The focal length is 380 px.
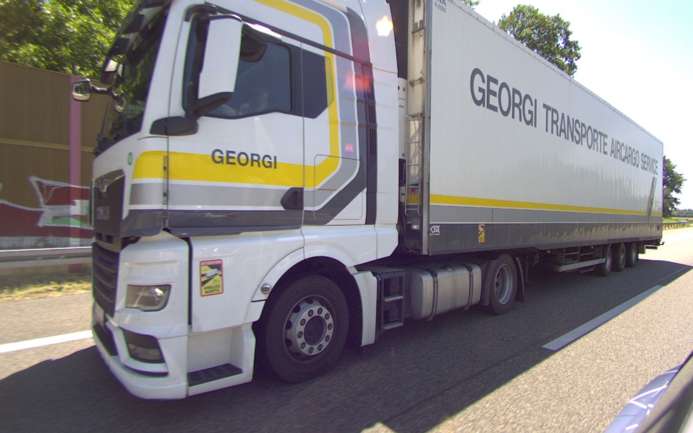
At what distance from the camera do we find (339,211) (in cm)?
352

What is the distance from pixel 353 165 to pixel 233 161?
3.98 feet

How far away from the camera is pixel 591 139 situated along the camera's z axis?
26.2ft

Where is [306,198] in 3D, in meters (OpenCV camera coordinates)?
(-0.35, -0.15, 3.29)

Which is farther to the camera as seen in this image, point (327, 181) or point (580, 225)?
point (580, 225)

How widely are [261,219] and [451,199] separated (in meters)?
2.52

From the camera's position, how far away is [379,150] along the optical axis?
386cm

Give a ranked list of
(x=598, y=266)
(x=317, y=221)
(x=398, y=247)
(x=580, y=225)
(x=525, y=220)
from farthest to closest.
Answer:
(x=598, y=266), (x=580, y=225), (x=525, y=220), (x=398, y=247), (x=317, y=221)

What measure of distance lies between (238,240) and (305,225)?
582 mm

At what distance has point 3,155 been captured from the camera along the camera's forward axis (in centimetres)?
790

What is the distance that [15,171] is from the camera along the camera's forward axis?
316 inches

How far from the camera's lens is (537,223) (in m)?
6.33

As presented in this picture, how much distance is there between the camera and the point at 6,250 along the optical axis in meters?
7.97

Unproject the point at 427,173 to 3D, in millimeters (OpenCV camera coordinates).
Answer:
(1008, -517, 4719)

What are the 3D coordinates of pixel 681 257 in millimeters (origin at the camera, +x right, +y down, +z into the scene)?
(11519, 1359, 13291)

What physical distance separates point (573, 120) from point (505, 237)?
3.37 meters

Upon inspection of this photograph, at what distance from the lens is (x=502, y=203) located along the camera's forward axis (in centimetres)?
546

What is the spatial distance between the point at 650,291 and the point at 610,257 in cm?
258

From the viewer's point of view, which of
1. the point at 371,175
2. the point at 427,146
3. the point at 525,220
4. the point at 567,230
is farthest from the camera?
the point at 567,230

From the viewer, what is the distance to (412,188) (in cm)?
476

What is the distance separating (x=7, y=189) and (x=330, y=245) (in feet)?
27.8

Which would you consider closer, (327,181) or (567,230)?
(327,181)

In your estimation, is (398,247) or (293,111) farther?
(398,247)
